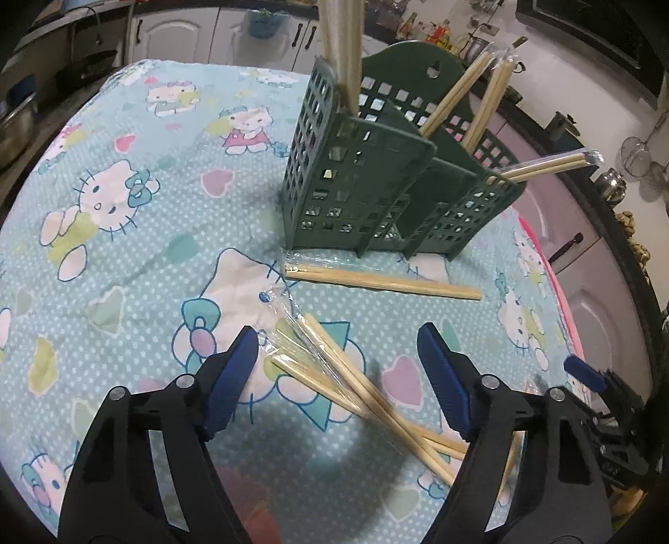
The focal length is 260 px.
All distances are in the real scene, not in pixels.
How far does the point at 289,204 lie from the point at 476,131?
0.168m

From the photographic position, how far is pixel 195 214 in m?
0.169

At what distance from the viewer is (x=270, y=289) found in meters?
0.160

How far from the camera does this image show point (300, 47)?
2.789 ft

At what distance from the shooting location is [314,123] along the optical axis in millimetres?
127

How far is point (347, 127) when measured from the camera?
10.9cm

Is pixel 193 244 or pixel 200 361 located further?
pixel 193 244

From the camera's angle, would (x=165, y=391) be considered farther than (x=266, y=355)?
No

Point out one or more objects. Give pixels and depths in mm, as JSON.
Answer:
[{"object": "bench", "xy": [125, 234], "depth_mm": 138}, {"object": "green slotted caddy", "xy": [376, 184], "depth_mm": 146}]

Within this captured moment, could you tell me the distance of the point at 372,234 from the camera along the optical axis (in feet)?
0.605

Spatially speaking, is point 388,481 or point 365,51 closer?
point 388,481

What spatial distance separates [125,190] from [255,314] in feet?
0.514

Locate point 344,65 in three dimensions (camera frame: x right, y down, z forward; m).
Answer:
(0.004, -0.084, 0.083)

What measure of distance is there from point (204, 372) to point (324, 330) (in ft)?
0.293

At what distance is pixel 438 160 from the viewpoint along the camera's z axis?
0.135m

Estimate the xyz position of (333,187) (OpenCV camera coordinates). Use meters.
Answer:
(0.000, -0.045, 0.142)

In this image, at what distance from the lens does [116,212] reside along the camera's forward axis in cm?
14.2

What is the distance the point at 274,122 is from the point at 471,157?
232 mm
